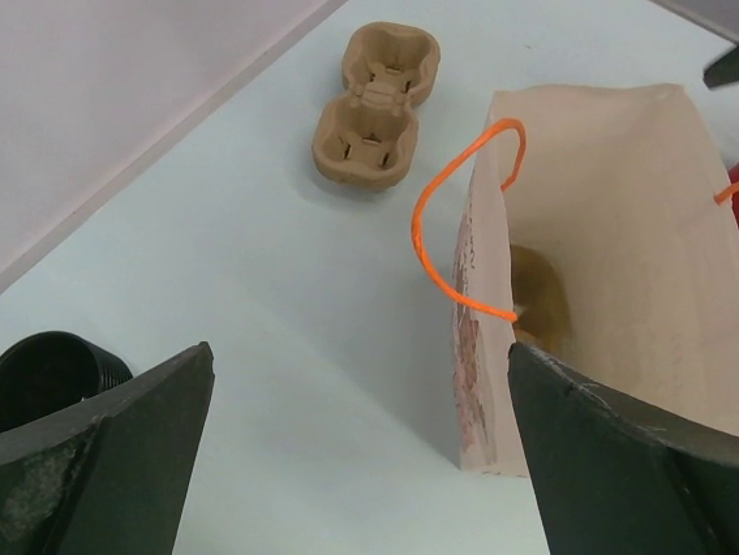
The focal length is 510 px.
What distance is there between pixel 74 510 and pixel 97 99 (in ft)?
1.819

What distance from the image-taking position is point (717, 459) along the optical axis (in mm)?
65

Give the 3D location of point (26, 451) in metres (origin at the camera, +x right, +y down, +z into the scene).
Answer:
(-0.050, 0.025, 0.072)

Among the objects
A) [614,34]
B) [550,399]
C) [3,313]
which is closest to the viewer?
[550,399]

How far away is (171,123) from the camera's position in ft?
2.048

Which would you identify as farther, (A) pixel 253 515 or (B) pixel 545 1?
(B) pixel 545 1

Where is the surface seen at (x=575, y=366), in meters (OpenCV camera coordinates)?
(0.194, 0.084, 0.478)

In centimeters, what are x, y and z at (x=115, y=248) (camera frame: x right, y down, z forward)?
(-28.3, -3.3, 56.3)

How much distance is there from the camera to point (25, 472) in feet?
0.216

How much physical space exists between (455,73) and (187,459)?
24.68 inches

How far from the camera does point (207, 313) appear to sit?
531 mm

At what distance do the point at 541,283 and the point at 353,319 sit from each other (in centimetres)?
19.3

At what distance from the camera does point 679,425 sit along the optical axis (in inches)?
3.33

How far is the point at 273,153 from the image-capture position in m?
0.609

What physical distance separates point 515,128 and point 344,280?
26.7cm

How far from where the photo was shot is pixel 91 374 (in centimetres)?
43.2

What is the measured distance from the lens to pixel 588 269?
0.451 meters

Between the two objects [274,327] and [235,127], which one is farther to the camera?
[235,127]

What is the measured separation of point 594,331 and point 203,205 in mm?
430

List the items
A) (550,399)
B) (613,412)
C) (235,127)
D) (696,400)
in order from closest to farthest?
1. (613,412)
2. (550,399)
3. (696,400)
4. (235,127)

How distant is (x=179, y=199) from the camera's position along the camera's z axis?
1.922 ft

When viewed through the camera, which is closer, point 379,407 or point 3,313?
point 379,407

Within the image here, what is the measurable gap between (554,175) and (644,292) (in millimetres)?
107
